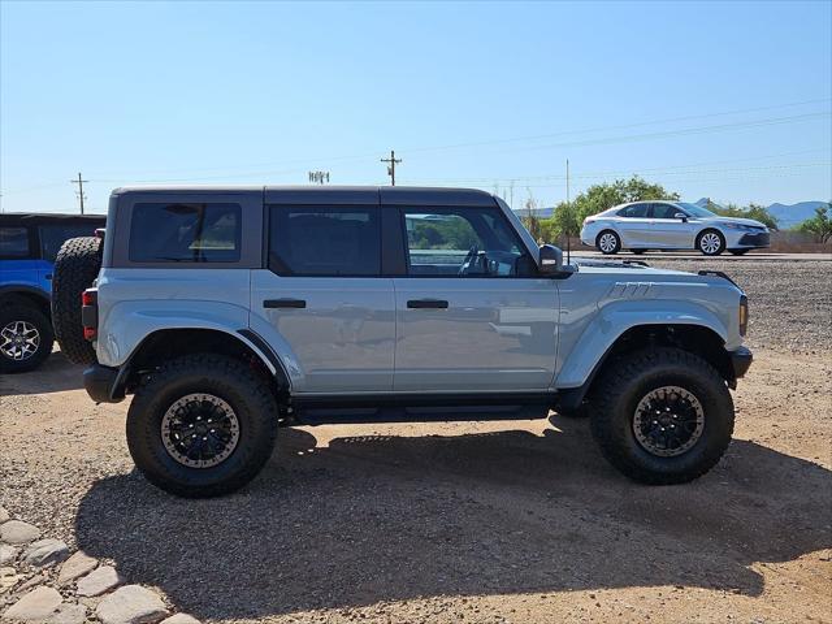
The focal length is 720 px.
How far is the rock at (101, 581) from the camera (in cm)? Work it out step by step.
Opposite edges: (77, 595), (116, 570)
Actual size ≈ 23.1 cm
Apparent size = √((116 − 77)² + (595 − 570)²) = 46 px
Depth = focal length × actual size / apparent size = 720 × 23.1 / 46 = 361.6 cm
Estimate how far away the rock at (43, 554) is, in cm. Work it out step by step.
Opposite edges: (23, 559), (67, 546)
Actual size ≈ 25.4 cm
Apparent size = √((67 − 23)² + (559 − 546)²) = 46 px
Depth = focal length × actual size / apparent size = 720 × 25.4 / 46 = 397.6 cm
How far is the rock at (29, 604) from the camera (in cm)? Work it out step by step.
Opposite edges: (5, 619), (57, 590)
Actual size ≈ 28.0 cm
Apparent size = √((57 − 5)² + (619 − 590)²) = 60 px
Depth = focal length × actual size / apparent size = 720 × 28.0 / 60 = 336.0 cm
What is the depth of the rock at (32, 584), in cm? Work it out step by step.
Opposite edges: (15, 591), (44, 578)
Actual size ≈ 16.1 cm
Apparent size = √((44 − 15)² + (591 − 578)²) = 32 px
Depth = focal length × actual size / apparent size = 720 × 16.1 / 32 = 362.3 cm
